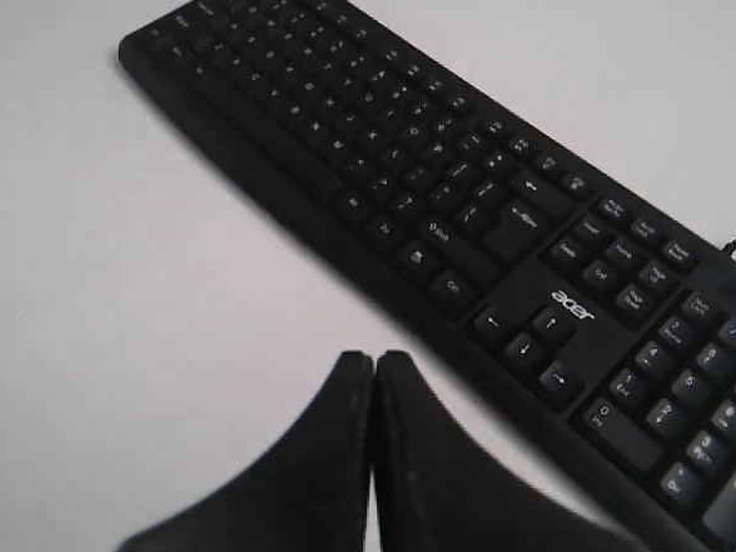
(1) Tell me the distance from the camera to the surface at 170,259. [millimeters] Roughly is fine.
Solution: 330 mm.
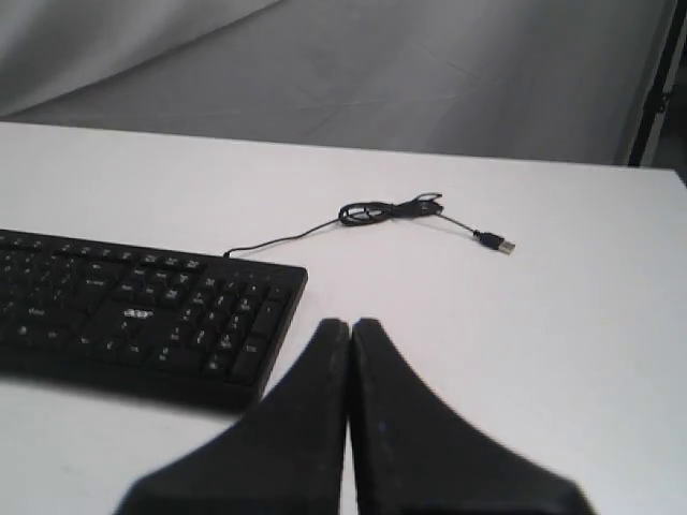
(2) Tell me the distance from the camera to the surface at 601,335. [millimeters] Roughly is fine.
Solution: 420 mm.
